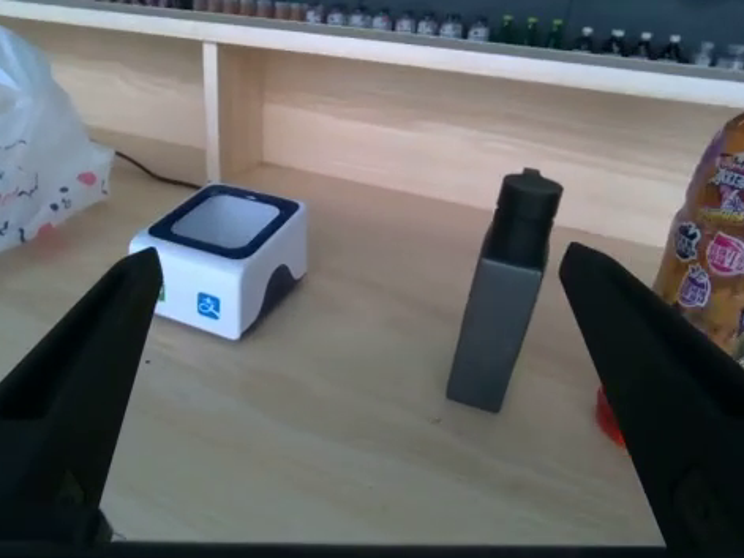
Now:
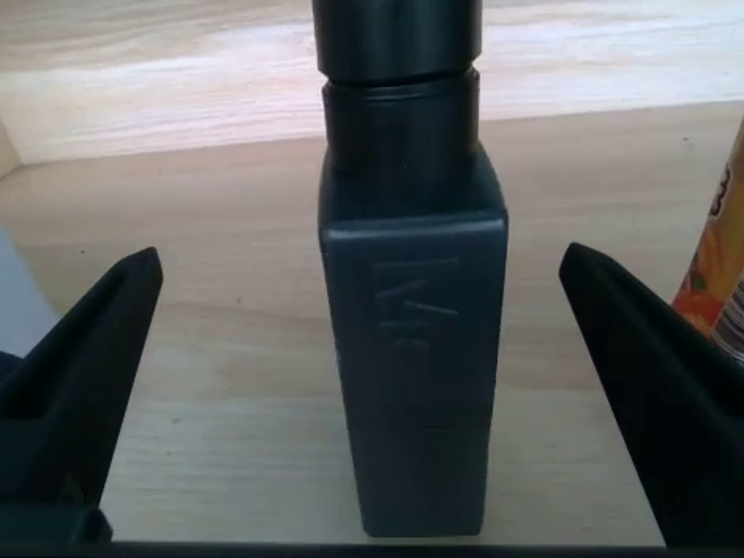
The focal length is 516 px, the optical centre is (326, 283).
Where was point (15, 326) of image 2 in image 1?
[296, 260]
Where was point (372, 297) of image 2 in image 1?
[490, 286]
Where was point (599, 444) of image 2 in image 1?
[570, 407]
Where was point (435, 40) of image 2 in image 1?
[535, 215]
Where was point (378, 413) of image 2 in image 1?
[475, 333]
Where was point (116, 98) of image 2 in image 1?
[343, 140]
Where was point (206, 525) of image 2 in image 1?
[372, 374]
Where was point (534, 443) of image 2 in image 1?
[537, 396]
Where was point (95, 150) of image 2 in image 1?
[315, 167]
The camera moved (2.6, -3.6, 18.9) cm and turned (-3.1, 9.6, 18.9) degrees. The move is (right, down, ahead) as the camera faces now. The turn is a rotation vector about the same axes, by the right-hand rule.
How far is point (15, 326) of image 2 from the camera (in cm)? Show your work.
Same point in image 1: (296, 260)
Lens distortion: small
With the camera's turn undone = (296, 260) rotated by (3.1, -9.6, -18.9) degrees = (198, 257)
Parallax in x = 198 − 15 = 183 px
Pixels from centre = 198 − 326 = -128 px
Depth = (focal length × move right − pixels from centre × move ahead) ÷ parallax = (516 × 2.6 − (-128) × 18.9) ÷ 183 = (1341.6 − (-2419.2)) ÷ 183 = 3760.8 ÷ 183 = 20.6 cm
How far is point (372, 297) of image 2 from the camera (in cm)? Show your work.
Same point in image 1: (490, 286)
Lens distortion: small
With the camera's turn undone = (490, 286) rotated by (3.1, -9.6, -18.9) degrees = (389, 221)
Parallax in y = 221 − 297 = -76 px
Pixels from centre = 221 − 283 = -62 px
Depth = (focal length × move down − pixels from centre × move ahead) ÷ parallax = (516 × (-3.6) − (-62) × 18.9) ÷ (-76) = (-1857.6 − (-1171.8)) ÷ (-76) = -685.8 ÷ (-76) = 9.0 cm
